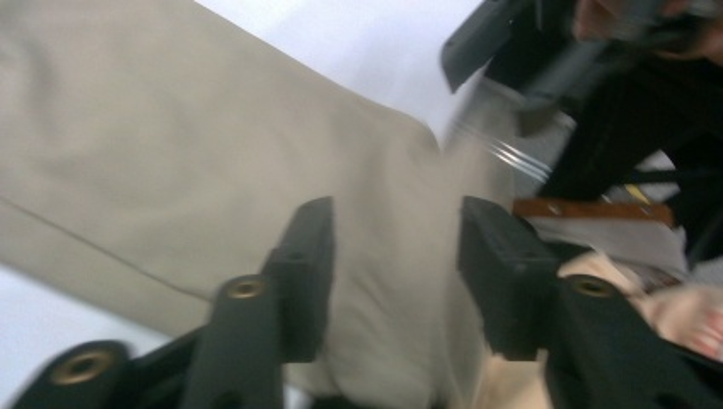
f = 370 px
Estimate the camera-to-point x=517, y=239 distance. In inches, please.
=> 3.1
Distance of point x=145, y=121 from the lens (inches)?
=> 7.7
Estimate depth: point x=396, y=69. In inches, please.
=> 11.3
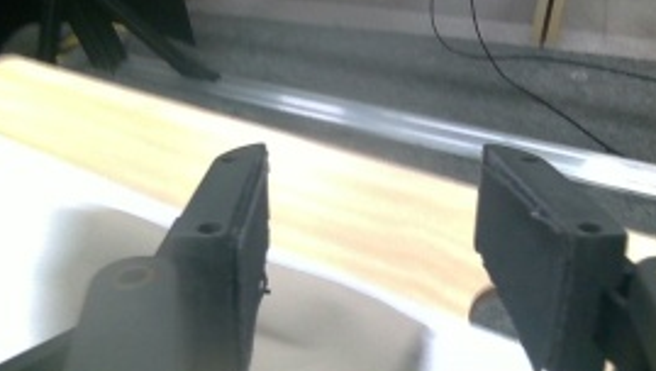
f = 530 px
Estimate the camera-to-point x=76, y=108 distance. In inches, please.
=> 18.5
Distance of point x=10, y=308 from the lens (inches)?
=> 12.8
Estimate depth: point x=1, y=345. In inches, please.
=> 12.3
